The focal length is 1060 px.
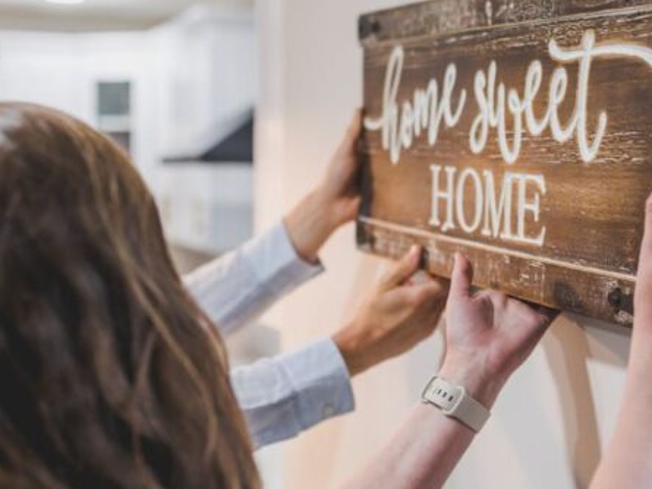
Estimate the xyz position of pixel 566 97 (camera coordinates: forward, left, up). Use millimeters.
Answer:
(852, -195, 119)

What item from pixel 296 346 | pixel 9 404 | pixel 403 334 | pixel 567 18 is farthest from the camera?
pixel 296 346

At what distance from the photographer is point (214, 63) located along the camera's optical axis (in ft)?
13.7

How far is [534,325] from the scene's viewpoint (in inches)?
36.7

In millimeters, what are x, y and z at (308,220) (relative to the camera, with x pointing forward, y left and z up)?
(1363, 22, 31)

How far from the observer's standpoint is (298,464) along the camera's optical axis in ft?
5.54

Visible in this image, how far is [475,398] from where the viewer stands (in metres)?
0.92

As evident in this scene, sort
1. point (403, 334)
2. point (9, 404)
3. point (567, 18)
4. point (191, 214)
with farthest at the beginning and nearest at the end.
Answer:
point (191, 214) > point (403, 334) > point (567, 18) > point (9, 404)

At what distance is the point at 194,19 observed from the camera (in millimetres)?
4225

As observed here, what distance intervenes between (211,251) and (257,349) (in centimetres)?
59

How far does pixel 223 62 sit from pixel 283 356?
3055 mm

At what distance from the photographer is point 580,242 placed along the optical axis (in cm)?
84

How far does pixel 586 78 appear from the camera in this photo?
0.82 metres

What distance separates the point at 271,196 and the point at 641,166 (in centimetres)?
105

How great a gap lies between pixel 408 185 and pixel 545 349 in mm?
252

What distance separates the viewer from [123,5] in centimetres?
483

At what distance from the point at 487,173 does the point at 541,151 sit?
0.32 ft

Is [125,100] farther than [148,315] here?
Yes

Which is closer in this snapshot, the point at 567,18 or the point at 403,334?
the point at 567,18

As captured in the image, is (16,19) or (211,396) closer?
(211,396)

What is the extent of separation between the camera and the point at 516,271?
0.92m

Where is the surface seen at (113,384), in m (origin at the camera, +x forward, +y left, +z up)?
(0.63, 0.12, -0.08)

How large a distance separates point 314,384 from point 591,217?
0.49m
